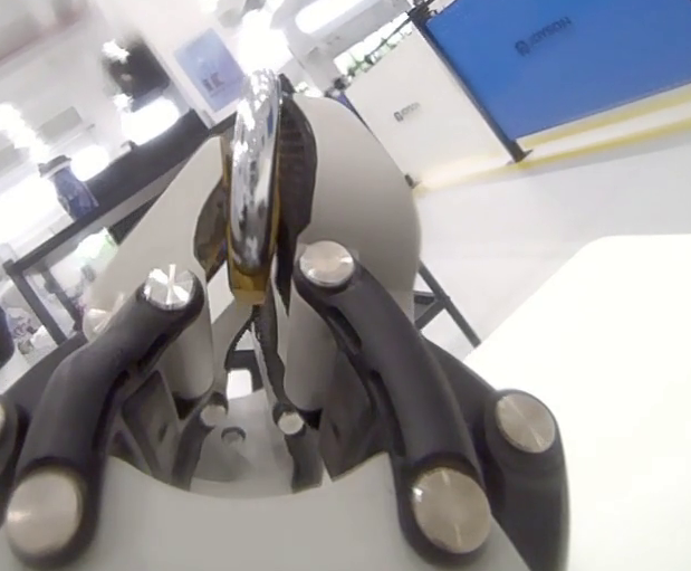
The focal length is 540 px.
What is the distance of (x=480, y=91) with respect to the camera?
3.314 meters

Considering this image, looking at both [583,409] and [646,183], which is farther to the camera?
[646,183]

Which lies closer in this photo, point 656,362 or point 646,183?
point 656,362

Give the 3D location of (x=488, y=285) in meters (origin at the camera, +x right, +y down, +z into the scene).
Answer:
(0.608, -0.009, 2.509)

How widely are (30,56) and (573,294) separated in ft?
14.516

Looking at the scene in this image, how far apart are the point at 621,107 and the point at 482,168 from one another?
1295mm

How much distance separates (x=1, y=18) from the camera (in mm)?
3163

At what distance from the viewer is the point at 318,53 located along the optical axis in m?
5.081

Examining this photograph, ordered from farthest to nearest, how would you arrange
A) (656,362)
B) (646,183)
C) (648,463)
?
(646,183)
(656,362)
(648,463)

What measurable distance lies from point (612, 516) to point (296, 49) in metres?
5.270

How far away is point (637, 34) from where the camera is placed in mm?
2289

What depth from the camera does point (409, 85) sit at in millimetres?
3791

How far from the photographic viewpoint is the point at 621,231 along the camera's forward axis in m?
2.077

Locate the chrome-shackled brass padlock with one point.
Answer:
(251, 184)

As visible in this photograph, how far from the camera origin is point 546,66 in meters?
2.783

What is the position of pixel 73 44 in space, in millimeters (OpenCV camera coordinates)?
(-2276, -1953, 3911)

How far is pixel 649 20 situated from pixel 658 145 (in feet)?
1.738

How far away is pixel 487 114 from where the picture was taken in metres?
3.424
